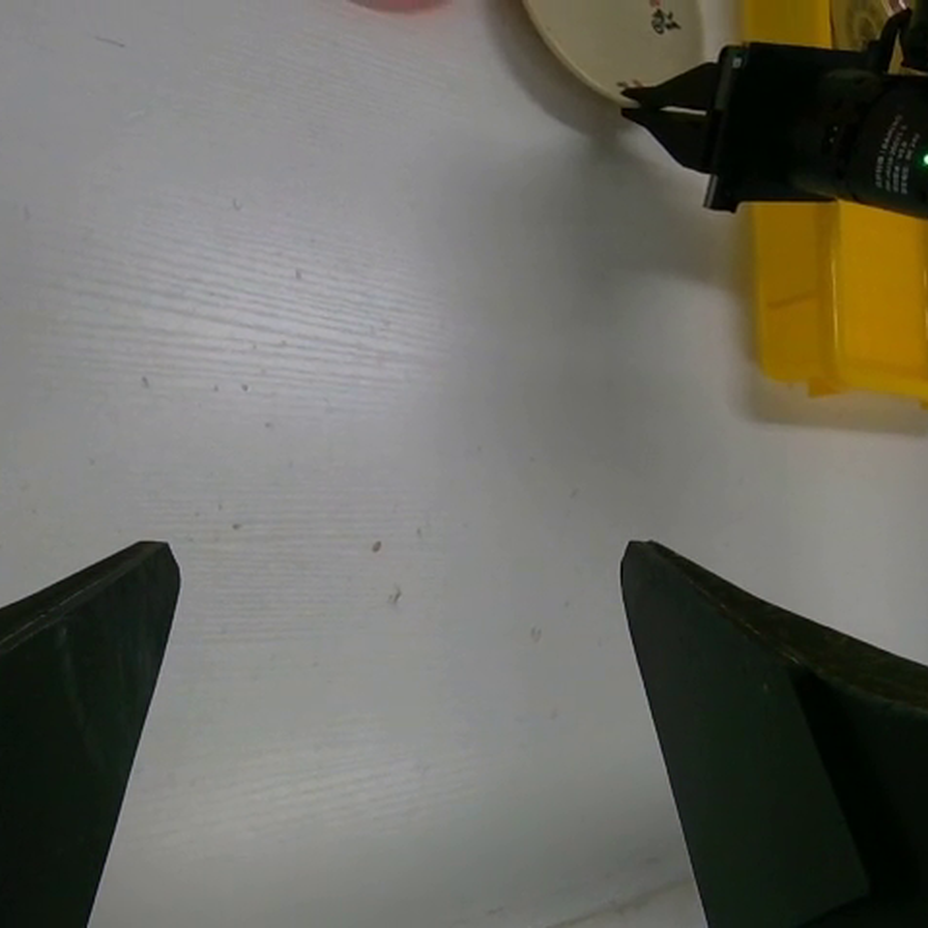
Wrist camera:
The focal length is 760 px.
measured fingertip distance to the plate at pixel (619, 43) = 17.1 inches.
